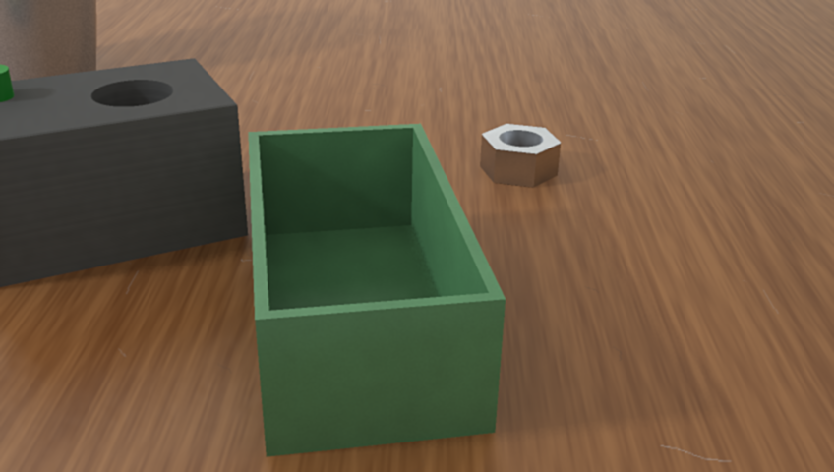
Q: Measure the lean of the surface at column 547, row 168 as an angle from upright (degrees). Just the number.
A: 0
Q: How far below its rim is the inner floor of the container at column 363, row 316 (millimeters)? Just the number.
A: 43
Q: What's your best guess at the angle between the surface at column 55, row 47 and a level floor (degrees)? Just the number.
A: 82
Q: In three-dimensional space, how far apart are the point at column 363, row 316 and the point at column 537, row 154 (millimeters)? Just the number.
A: 189
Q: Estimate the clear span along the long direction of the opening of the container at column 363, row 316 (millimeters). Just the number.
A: 121
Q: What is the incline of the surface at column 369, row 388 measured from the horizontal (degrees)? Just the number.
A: 90
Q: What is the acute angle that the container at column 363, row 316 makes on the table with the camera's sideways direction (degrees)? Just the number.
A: 80
